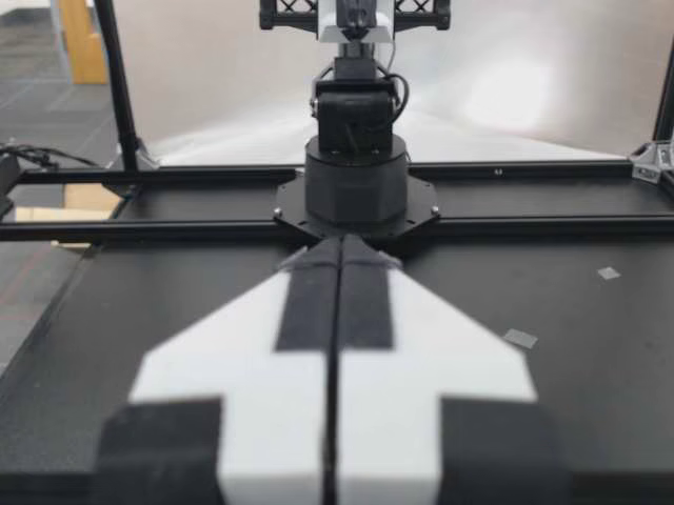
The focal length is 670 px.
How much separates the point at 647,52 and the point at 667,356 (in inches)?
22.19

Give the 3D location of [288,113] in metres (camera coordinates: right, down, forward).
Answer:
(-0.070, -0.228, 1.024)

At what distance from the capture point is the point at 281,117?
3.365 ft

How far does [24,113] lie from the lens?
137.98 inches

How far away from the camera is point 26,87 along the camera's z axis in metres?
3.983

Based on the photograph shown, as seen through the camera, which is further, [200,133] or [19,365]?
[200,133]

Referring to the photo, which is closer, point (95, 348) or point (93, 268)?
point (95, 348)

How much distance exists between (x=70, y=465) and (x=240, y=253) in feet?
1.169

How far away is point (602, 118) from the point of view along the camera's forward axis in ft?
3.432

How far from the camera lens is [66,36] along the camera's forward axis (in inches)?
150.44

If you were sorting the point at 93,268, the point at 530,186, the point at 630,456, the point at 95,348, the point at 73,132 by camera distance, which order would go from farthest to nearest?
the point at 73,132, the point at 530,186, the point at 93,268, the point at 95,348, the point at 630,456

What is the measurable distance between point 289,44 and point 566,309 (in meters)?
0.557

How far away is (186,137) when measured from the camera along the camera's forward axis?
1014 millimetres

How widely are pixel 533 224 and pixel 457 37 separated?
372mm

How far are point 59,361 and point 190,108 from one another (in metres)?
0.492

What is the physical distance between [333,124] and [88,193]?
518 mm

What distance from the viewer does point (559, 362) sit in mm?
613

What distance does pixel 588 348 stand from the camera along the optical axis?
63.0 cm

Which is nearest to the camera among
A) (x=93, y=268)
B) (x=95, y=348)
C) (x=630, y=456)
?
(x=630, y=456)

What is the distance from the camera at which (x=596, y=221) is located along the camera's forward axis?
2.697ft

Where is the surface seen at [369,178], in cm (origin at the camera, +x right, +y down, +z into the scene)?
(3.8, -9.0, 71.4)

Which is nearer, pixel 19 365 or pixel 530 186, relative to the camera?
pixel 19 365

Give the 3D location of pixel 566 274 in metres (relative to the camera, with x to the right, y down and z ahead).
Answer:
(0.262, 0.013, 0.756)
